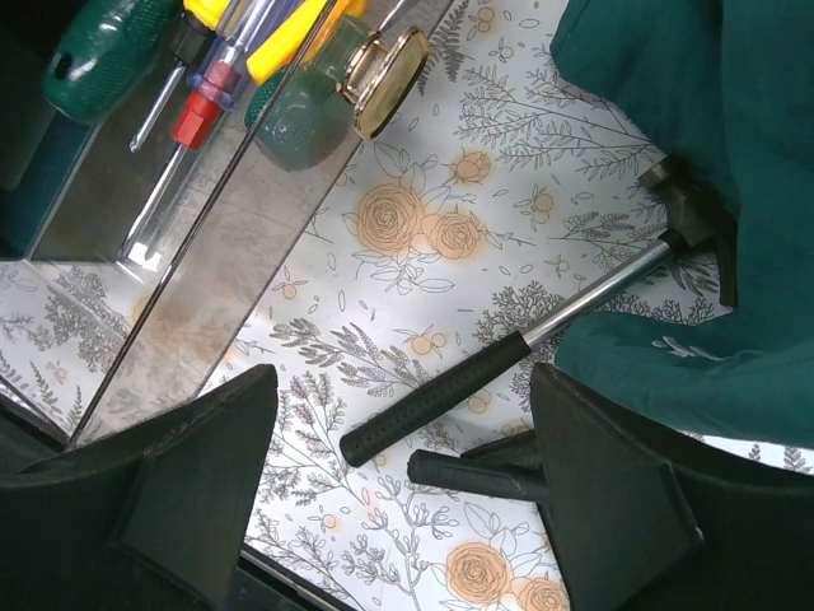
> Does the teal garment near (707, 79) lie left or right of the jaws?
right
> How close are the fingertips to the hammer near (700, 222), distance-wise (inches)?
7.3 inches
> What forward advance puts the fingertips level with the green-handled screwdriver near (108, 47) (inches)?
5.0 inches
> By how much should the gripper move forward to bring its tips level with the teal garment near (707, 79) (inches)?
5.0 inches
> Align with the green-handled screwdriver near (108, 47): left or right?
left
